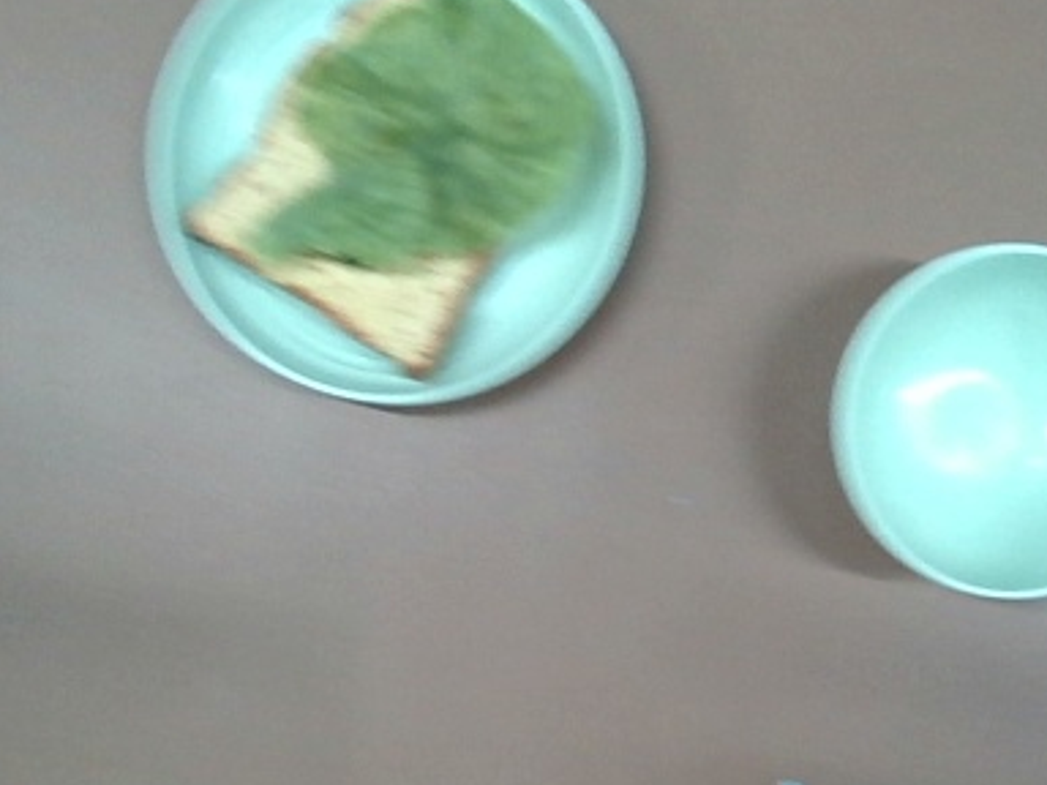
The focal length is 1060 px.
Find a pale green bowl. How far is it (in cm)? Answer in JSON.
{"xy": [1018, 388], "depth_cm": 44.1}
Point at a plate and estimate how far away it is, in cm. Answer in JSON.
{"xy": [246, 34], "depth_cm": 44.2}
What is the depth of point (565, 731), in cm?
46.4
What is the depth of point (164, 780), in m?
0.469
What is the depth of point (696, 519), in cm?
46.0
